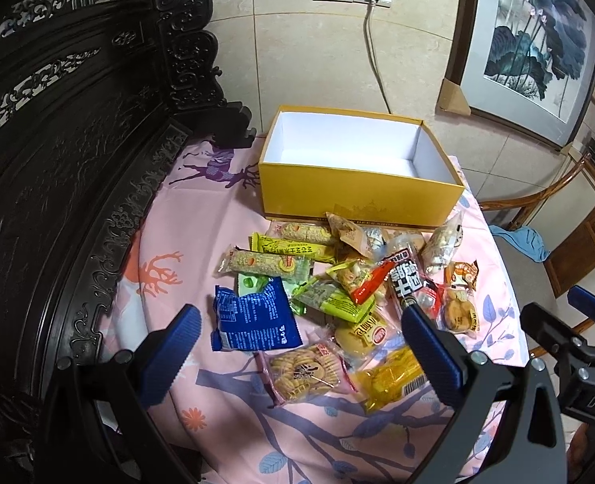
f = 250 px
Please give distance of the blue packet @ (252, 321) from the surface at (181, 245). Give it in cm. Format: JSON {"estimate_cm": 21.0}
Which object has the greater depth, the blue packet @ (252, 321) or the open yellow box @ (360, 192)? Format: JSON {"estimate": "open yellow box"}
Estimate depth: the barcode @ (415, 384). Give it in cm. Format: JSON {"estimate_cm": 22.9}
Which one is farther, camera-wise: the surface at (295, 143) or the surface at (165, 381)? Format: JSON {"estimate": "surface at (295, 143)"}
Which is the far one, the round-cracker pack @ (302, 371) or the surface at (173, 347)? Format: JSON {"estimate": "round-cracker pack @ (302, 371)"}
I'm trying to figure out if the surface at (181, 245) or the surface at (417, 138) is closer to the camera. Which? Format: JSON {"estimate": "surface at (181, 245)"}
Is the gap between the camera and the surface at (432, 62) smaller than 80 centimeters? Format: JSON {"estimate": true}
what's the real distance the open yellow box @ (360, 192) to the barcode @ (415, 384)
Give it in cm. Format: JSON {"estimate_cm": 27.4}
